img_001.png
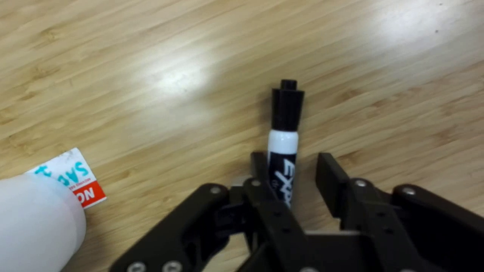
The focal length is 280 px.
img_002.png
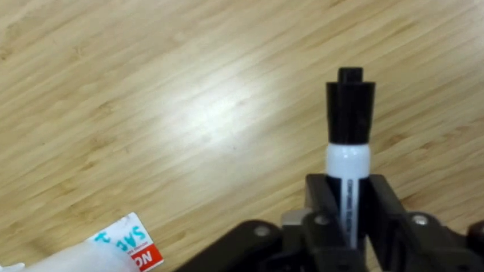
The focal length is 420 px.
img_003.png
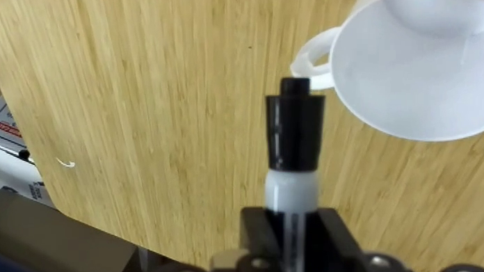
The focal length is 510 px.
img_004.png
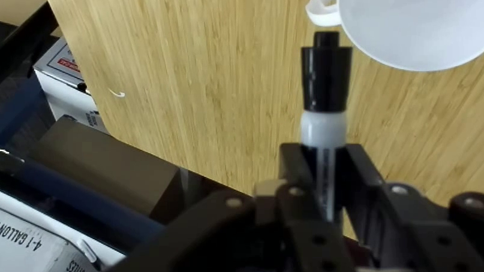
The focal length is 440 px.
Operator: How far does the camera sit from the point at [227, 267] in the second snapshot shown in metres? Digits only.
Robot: 0.10
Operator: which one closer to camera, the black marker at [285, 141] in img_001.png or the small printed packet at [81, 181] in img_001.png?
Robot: black marker
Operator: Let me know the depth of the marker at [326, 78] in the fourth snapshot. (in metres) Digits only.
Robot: 0.15
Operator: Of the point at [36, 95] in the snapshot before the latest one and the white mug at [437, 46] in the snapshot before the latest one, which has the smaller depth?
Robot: white mug at [437, 46] in the snapshot before the latest one
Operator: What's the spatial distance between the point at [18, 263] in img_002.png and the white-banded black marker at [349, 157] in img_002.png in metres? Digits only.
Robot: 0.21
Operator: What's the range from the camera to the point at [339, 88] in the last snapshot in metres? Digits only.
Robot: 0.15
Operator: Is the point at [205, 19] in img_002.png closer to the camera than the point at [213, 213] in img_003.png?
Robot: Yep
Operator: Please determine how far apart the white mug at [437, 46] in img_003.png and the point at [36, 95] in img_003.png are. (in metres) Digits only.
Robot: 0.36
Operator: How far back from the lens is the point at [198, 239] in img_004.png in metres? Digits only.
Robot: 0.10
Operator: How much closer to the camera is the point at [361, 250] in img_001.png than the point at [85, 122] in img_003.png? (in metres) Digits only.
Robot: 0.38
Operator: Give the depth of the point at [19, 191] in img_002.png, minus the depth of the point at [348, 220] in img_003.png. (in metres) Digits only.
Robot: -0.15
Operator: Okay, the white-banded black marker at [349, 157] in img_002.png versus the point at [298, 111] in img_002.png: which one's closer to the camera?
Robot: white-banded black marker at [349, 157] in img_002.png
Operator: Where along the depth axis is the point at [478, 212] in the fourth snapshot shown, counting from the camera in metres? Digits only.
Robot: 0.12
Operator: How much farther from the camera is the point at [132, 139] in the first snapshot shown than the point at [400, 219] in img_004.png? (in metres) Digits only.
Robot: 0.05
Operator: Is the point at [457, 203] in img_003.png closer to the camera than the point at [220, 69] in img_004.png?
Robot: Yep
